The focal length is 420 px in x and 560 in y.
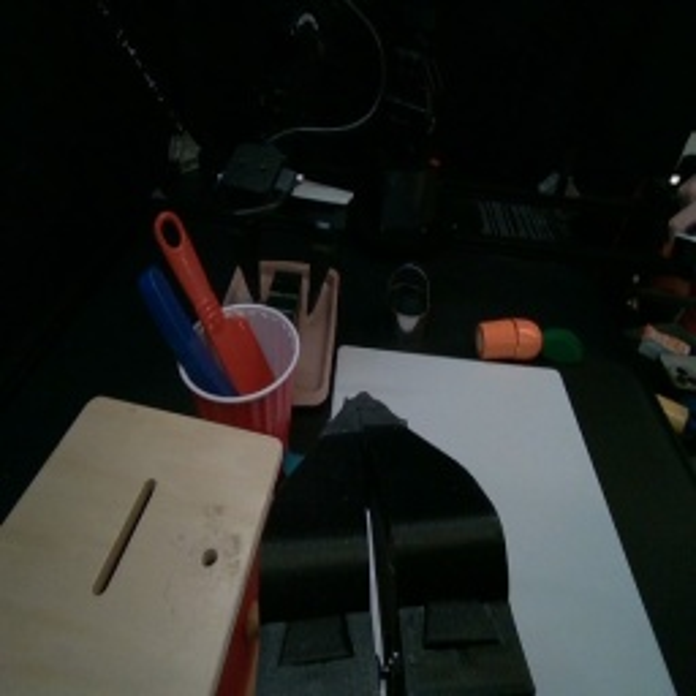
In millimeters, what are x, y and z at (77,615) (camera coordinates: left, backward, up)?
(136, -208, -98)

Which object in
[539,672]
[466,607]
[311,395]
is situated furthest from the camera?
[311,395]

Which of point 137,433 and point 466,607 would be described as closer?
point 466,607

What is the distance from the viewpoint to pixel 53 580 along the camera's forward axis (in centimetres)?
21.7

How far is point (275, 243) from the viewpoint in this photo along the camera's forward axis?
0.634m

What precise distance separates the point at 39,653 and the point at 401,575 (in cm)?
21.3

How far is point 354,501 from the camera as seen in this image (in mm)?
93

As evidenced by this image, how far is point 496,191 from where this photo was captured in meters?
0.777

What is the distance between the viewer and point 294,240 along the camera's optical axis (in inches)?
25.19

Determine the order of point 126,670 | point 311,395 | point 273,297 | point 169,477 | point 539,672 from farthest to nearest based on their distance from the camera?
point 273,297 > point 311,395 > point 539,672 > point 169,477 > point 126,670

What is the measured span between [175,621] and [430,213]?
54.8 cm

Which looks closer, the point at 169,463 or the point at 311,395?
the point at 169,463

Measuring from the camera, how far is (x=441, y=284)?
1.935ft

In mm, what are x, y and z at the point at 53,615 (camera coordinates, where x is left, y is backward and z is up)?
(147, -207, -97)

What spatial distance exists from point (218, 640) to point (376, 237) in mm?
486

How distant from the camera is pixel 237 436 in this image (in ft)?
0.925

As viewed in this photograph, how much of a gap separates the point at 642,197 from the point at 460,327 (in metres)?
0.486

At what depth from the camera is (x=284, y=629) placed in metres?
0.072

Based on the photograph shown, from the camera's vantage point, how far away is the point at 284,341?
0.365 metres

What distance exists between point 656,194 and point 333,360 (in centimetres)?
64.0

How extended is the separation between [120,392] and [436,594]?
459 millimetres

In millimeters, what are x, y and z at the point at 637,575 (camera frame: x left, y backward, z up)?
(-240, -345, -137)

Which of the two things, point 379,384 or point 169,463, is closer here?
point 169,463
